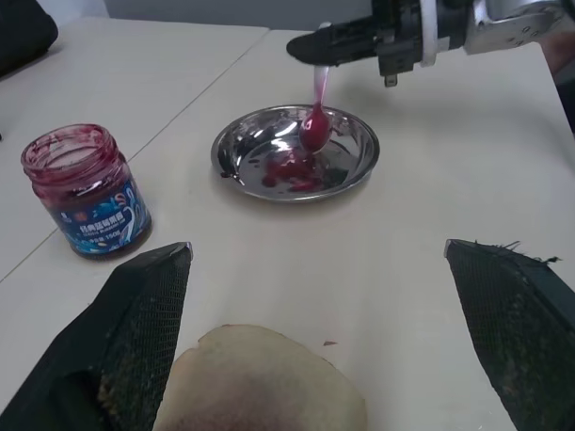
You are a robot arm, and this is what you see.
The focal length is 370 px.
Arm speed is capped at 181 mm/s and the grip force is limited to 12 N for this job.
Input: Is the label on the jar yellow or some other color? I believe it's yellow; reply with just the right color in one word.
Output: Blue
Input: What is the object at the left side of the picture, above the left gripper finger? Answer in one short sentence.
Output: It is an open glass jar with dark red residue inside.
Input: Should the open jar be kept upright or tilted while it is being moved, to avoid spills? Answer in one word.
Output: Upright
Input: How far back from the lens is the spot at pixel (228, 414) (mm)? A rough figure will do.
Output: 169
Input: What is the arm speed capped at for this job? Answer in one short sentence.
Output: The arm speed is capped at 181 mm/s.
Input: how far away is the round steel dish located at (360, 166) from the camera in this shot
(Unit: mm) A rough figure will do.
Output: 297
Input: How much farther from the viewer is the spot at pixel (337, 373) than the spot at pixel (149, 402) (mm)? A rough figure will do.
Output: 112
